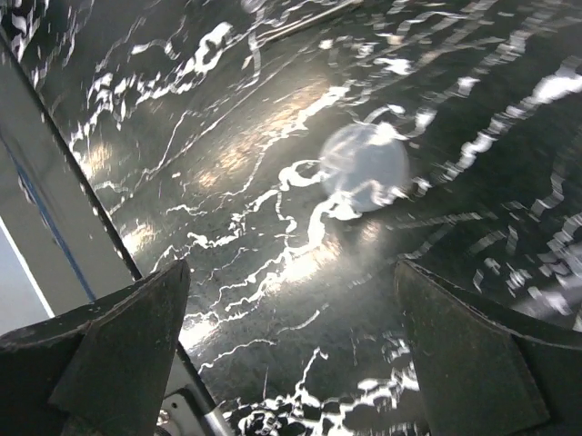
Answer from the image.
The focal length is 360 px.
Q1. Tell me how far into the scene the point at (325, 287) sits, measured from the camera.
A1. About 11.1 inches

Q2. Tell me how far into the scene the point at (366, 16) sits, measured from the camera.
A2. About 9.8 inches

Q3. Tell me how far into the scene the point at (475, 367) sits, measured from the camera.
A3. About 3.3 inches

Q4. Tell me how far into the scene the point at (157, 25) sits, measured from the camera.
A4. About 12.0 inches

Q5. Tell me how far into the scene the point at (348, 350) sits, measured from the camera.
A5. About 11.1 inches

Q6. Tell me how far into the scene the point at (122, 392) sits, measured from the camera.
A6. About 3.6 inches

